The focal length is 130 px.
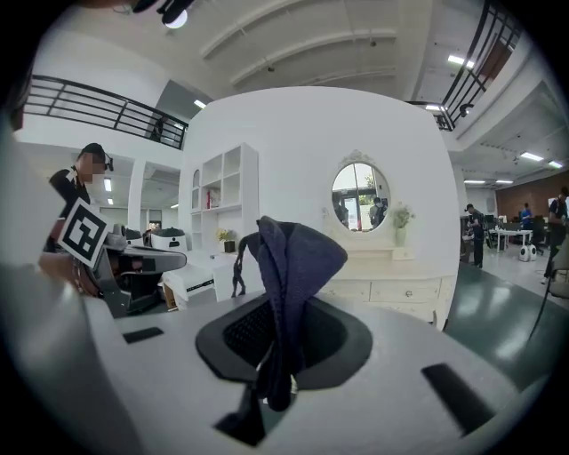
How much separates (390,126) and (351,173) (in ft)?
1.972

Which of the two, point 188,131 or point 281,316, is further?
point 188,131

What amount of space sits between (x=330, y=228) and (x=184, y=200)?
2678 mm

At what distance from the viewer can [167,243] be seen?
1596 millimetres

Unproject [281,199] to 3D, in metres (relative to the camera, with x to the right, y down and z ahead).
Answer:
(-0.040, -0.227, 1.303)

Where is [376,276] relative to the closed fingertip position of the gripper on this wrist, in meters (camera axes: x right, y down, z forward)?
(0.478, 0.229, 0.478)

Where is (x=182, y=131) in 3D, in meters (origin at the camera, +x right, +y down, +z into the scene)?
(-2.687, -2.371, 2.578)

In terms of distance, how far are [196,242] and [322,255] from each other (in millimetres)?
1982

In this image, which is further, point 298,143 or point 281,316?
point 298,143

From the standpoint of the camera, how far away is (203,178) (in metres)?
1.548

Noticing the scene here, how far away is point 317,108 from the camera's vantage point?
1.134m

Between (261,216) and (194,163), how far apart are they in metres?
1.981

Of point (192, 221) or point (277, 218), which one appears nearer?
point (277, 218)

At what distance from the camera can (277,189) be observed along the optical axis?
1.323m

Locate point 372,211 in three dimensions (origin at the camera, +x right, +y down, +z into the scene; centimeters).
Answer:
(68.8, -8.3, 95.1)

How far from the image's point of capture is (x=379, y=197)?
923 mm

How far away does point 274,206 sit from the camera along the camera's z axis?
4.384 ft

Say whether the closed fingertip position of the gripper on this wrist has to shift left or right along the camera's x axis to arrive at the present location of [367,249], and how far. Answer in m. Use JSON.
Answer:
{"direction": "right", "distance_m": 0.617}

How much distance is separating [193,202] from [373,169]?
2122 mm

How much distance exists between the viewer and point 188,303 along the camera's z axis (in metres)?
1.119

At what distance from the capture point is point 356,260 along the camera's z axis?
0.886m

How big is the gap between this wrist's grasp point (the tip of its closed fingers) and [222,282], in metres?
1.052

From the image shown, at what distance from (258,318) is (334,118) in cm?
153.7

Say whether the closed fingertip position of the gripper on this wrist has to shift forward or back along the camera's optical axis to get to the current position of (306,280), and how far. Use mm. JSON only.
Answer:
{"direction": "back", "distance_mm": 19}

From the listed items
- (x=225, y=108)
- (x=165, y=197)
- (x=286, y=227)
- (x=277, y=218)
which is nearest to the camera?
(x=286, y=227)

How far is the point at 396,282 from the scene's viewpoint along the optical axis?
53.1cm

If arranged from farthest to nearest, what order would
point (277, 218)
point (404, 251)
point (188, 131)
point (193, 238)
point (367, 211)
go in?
point (188, 131)
point (193, 238)
point (277, 218)
point (367, 211)
point (404, 251)
